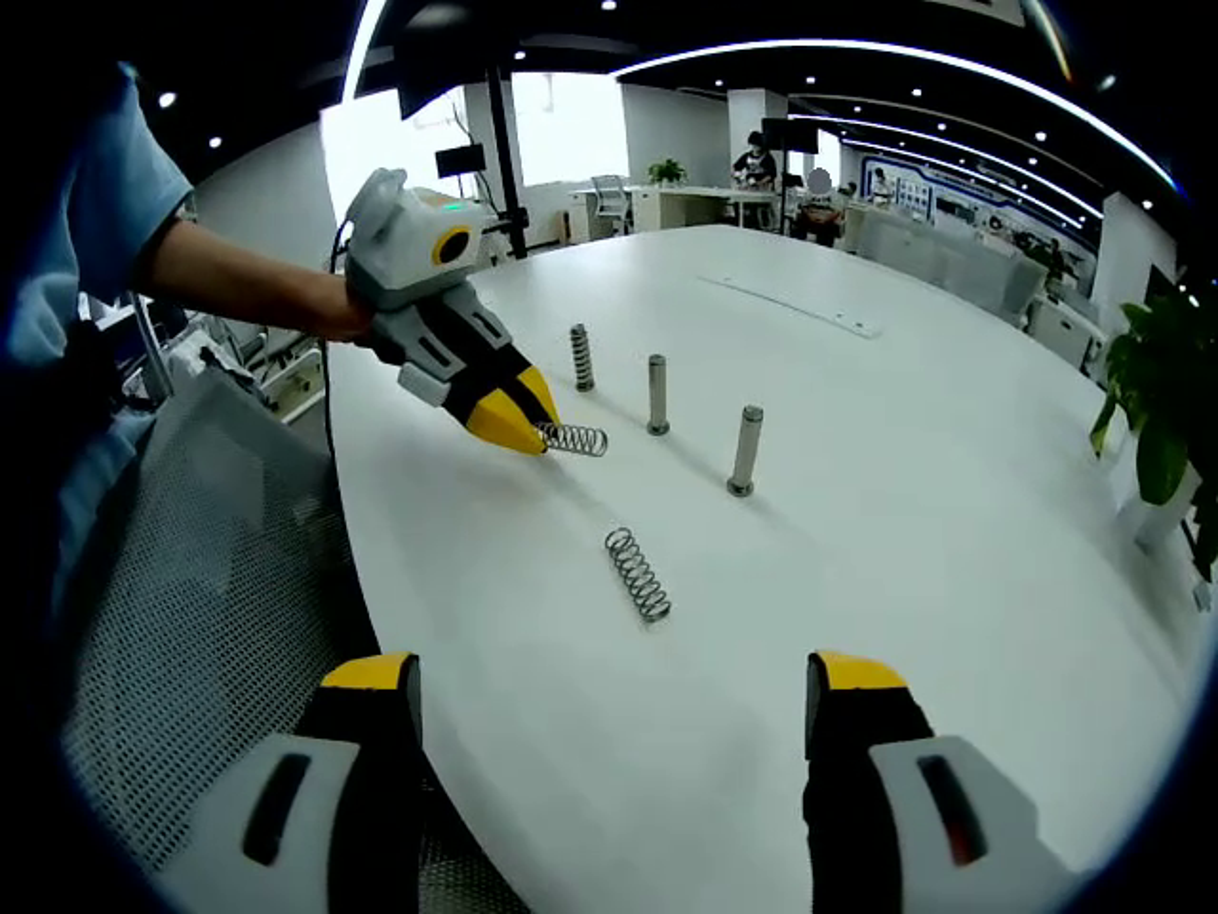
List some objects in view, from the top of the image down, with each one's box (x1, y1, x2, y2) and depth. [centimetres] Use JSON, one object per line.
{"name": "black monitor", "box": [436, 143, 485, 179], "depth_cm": 298.7}
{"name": "green potted plant", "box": [649, 158, 687, 185], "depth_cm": 336.9}
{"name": "gray mesh chair", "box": [592, 175, 632, 234], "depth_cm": 361.5}
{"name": "metal bolt", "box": [647, 354, 670, 436], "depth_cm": 28.8}
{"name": "metal bolt", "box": [727, 406, 763, 497], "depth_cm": 23.8}

